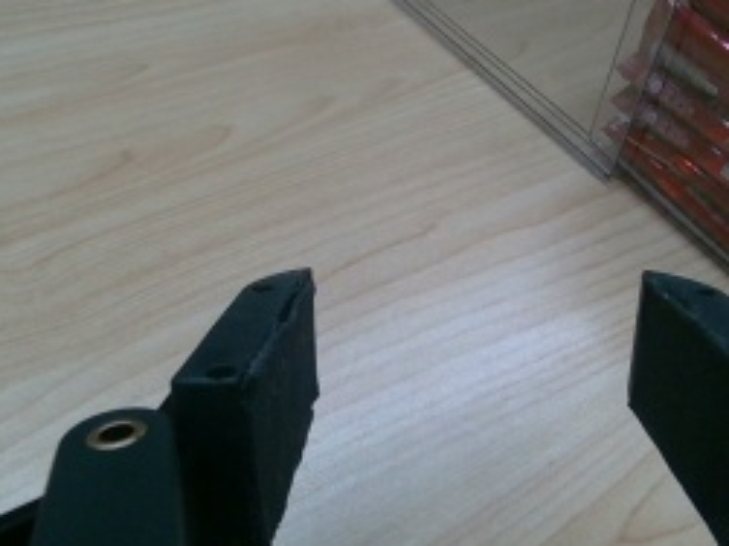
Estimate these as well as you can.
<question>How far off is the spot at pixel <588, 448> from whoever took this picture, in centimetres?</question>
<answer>18.5</answer>
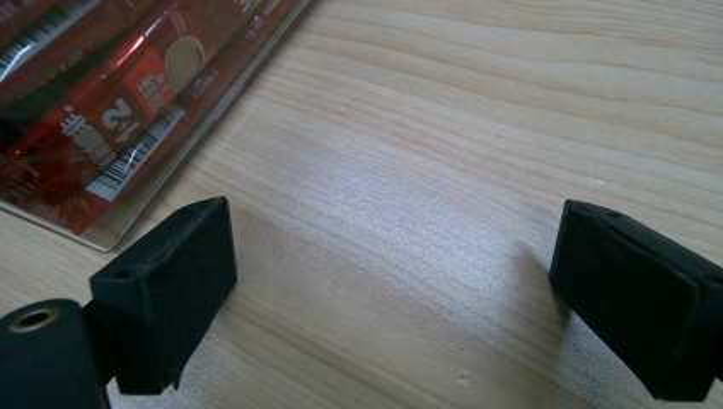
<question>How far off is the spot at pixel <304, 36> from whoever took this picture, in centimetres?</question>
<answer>13.9</answer>
